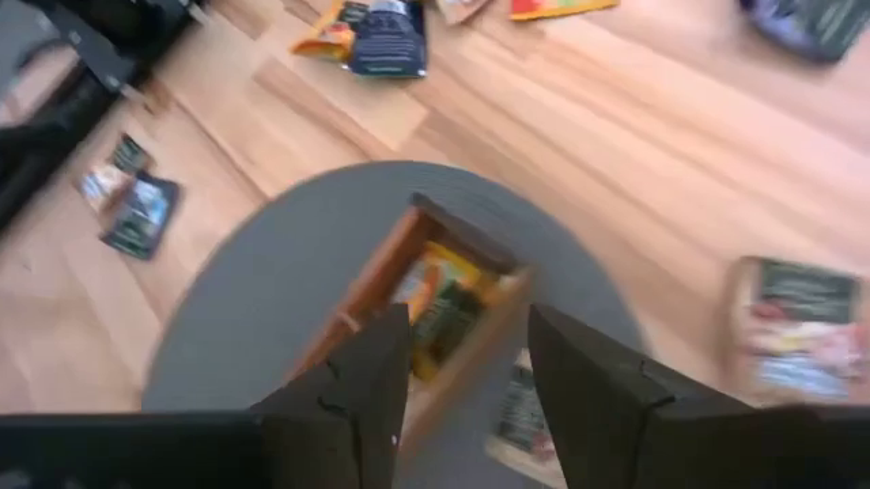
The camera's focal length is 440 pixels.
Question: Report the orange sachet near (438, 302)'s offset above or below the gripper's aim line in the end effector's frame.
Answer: down: 2.1 in

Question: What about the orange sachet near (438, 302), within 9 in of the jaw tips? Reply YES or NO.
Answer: YES

